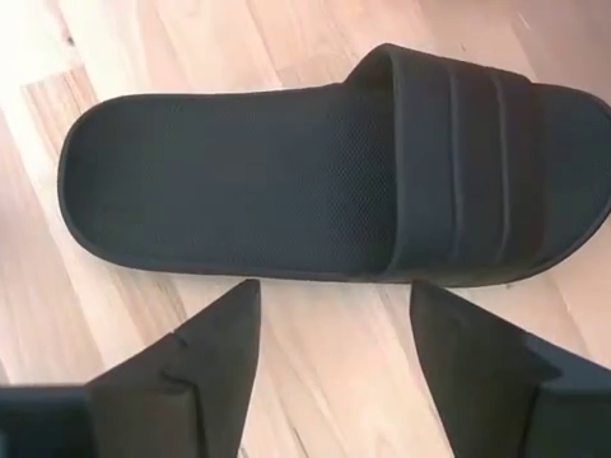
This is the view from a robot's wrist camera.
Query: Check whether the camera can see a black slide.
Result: yep
